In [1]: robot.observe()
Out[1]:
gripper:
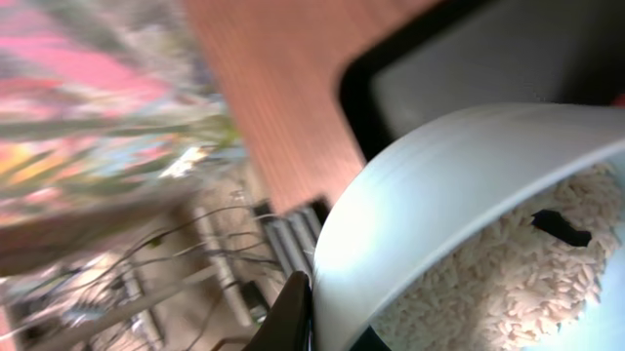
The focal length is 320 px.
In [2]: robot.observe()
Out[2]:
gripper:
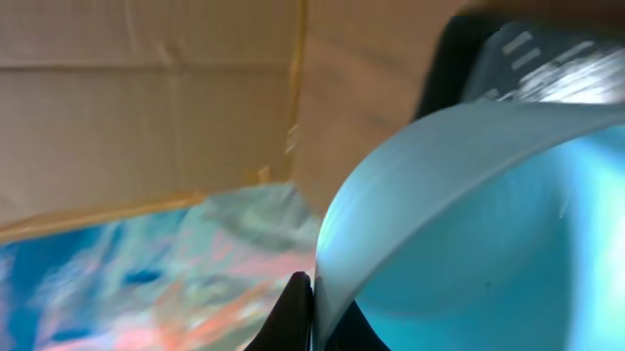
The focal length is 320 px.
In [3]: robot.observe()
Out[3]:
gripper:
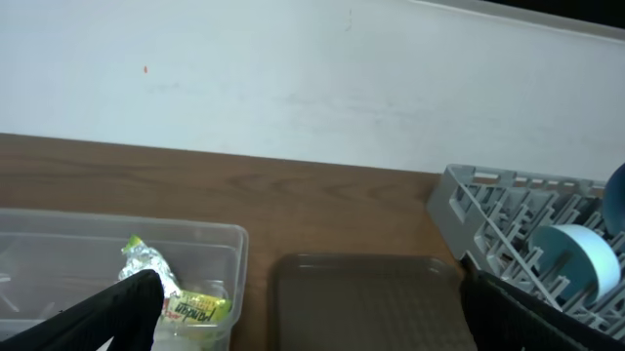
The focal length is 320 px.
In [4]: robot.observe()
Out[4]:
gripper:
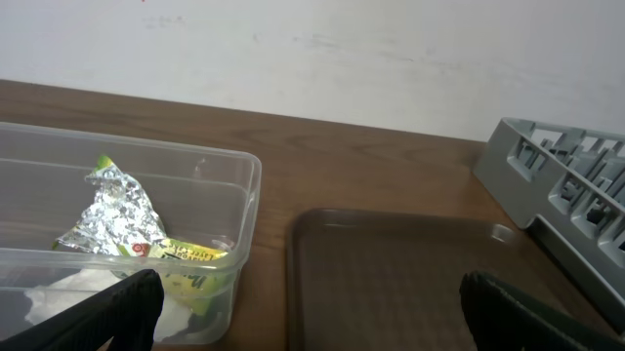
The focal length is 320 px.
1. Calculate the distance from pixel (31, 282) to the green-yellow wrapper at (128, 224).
0.069 m
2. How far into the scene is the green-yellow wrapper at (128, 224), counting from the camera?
0.249 m
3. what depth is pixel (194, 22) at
0.520 m
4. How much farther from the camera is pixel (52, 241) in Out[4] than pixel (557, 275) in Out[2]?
0.163 m
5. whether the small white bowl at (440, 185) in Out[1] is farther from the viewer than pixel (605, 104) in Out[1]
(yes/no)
no
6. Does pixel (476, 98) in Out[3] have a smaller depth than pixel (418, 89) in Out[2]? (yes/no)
no
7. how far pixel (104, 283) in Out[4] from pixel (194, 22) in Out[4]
0.461 m
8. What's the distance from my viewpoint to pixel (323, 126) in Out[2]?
0.446 m
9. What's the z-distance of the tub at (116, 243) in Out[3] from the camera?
0.377 m
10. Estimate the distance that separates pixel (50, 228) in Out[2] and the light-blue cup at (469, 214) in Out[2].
0.531 m
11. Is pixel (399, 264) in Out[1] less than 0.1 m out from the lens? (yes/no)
yes
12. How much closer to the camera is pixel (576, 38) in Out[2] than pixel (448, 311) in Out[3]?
0.273 m
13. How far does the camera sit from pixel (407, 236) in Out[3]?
0.574 m
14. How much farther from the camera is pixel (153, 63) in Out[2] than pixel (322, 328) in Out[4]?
0.128 m
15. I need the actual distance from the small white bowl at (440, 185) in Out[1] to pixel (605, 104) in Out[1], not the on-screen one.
0.192 m
